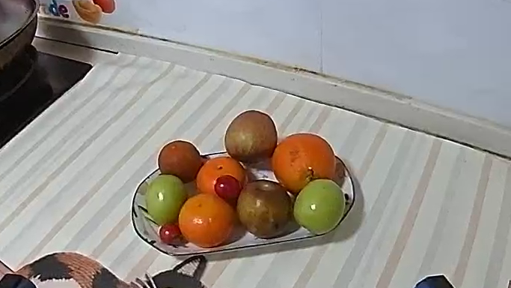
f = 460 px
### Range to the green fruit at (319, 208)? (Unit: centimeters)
Approx. 49.7 centimeters

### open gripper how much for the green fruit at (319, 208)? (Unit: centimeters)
Approx. 5.6 centimeters

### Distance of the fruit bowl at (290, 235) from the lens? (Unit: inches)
Approx. 21.0 inches

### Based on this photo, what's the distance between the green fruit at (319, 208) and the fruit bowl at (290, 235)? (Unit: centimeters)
Approx. 5.8 centimeters

